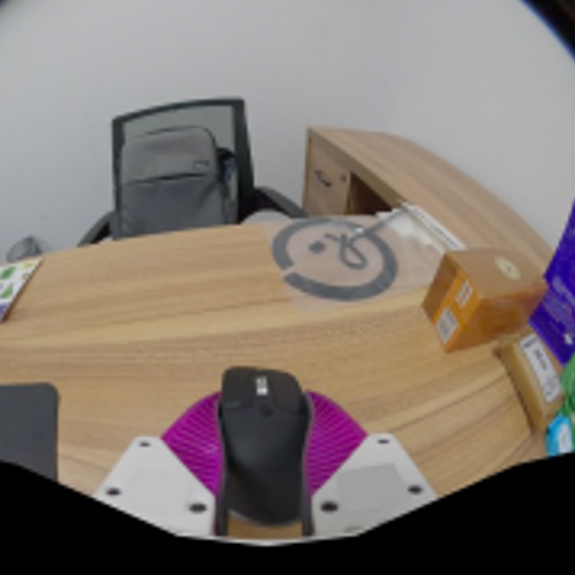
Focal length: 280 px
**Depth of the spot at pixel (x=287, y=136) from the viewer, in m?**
The spot at pixel (x=287, y=136) sits about 1.310 meters away.

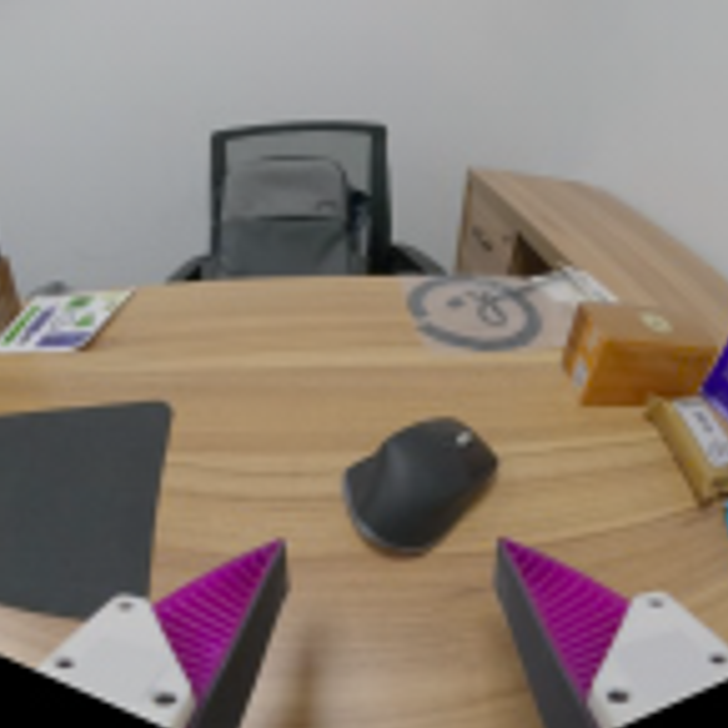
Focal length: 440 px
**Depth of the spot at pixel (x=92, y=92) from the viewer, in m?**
The spot at pixel (x=92, y=92) sits about 1.181 meters away.

